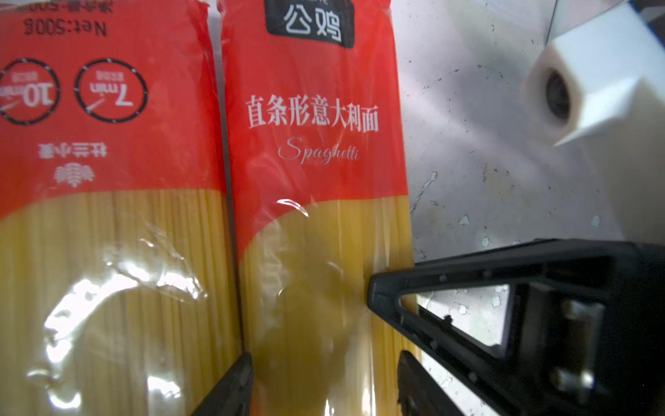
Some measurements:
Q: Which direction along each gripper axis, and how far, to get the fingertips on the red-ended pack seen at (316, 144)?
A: Head 0.002 m left, 0.073 m up and 0.039 m forward.
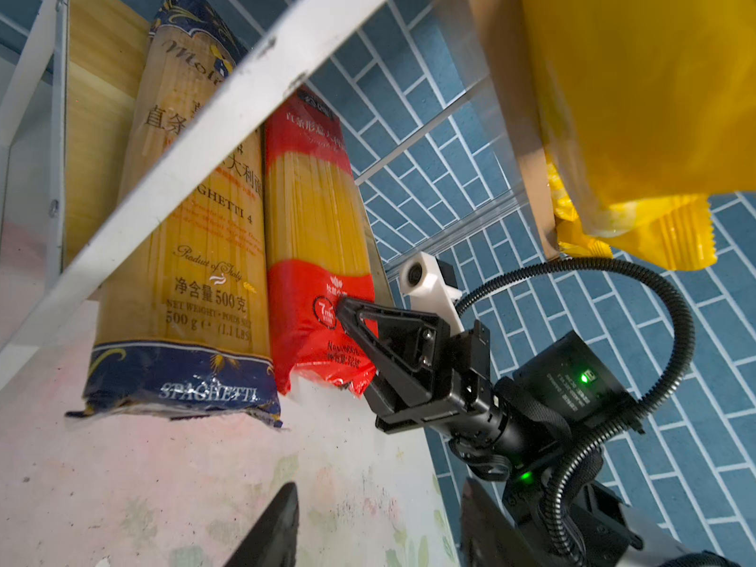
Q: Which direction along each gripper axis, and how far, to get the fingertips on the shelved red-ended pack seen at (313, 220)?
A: Head 0.045 m left, 0.037 m up and 0.177 m forward.
